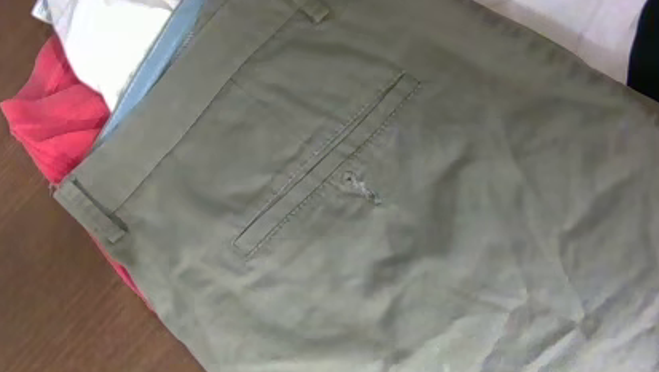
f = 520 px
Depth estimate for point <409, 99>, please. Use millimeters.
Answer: Roughly 291 millimeters from the viewpoint.
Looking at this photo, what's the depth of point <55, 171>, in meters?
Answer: Depth: 0.317 meters.
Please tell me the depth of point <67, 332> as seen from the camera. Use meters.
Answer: About 0.306 meters from the camera.
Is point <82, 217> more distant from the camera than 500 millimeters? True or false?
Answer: False
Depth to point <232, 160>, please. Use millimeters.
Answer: 292 millimeters, roughly.
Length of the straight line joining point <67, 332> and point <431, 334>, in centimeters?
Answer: Roughly 22.1 centimeters.
